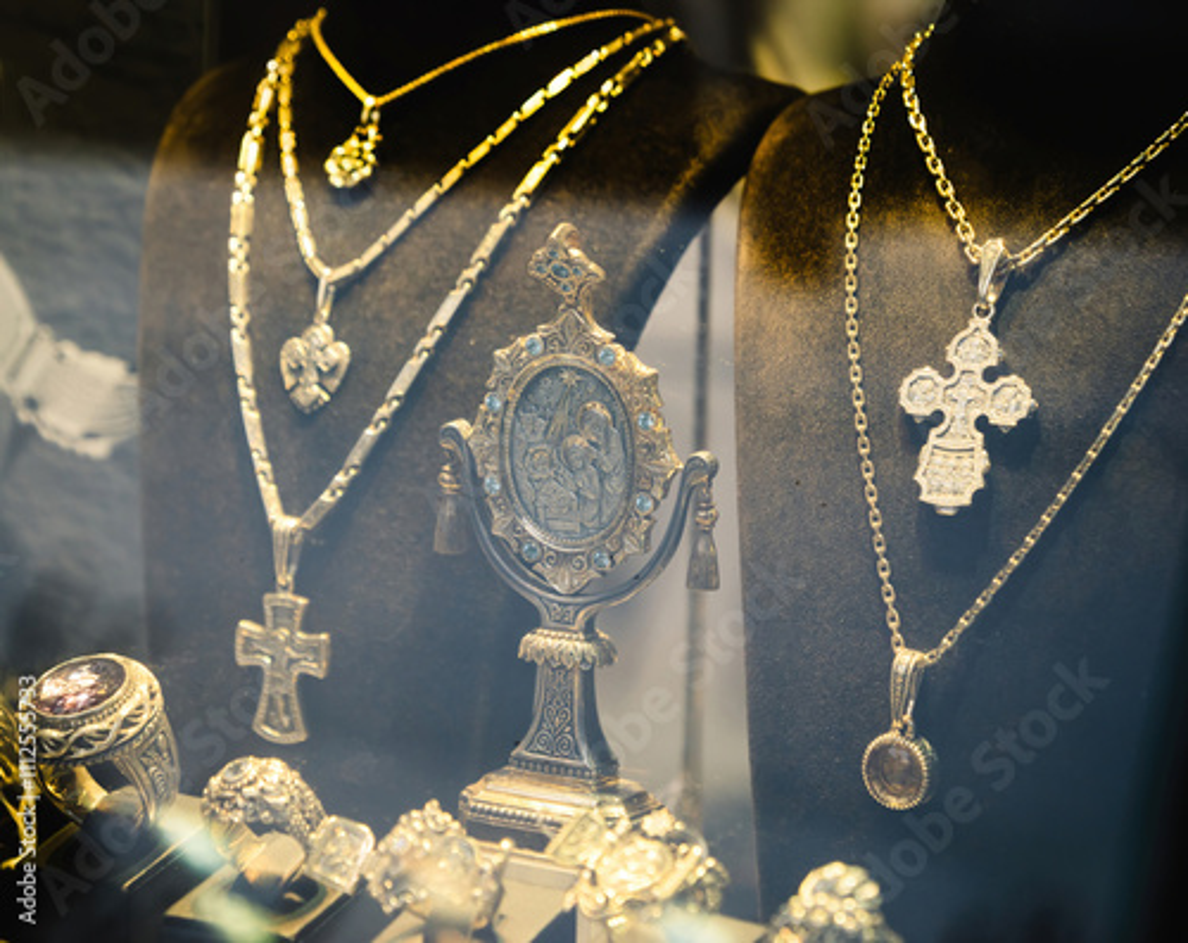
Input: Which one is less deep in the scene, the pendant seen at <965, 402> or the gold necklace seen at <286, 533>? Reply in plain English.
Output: Closer: the pendant
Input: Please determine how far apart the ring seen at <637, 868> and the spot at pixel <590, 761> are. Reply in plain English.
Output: Best guess: 4.0 cm.
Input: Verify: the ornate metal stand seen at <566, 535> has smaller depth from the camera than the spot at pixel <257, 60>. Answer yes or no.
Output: yes
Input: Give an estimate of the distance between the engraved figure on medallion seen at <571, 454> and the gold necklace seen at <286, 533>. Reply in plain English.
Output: Straight line: 7.1 cm.
